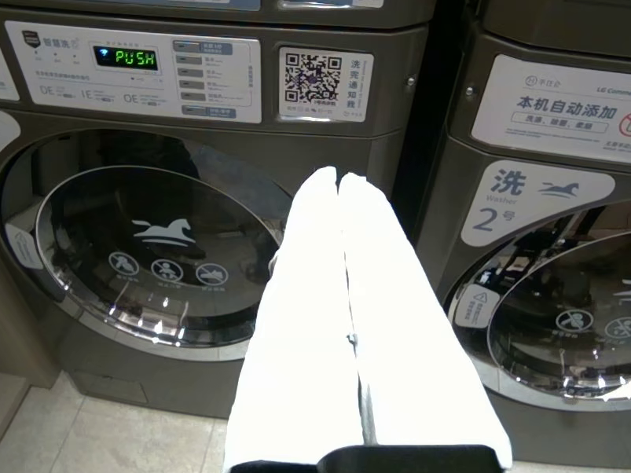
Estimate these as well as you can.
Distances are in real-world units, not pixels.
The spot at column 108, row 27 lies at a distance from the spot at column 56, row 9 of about 6 cm.
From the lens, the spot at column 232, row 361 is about 101 cm away.
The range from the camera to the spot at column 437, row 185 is 68 cm.
